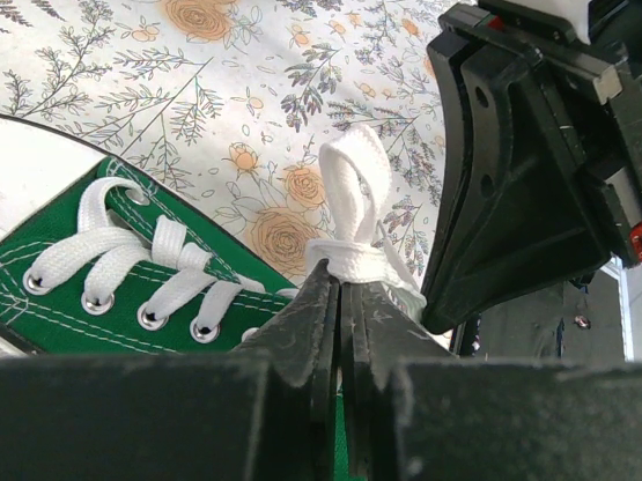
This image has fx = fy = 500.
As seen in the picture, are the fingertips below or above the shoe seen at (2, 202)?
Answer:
below
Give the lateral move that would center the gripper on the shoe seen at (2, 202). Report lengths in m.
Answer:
left: 0.113
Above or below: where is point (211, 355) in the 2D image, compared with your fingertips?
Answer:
below
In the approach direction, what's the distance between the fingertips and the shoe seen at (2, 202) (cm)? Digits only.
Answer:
2.4
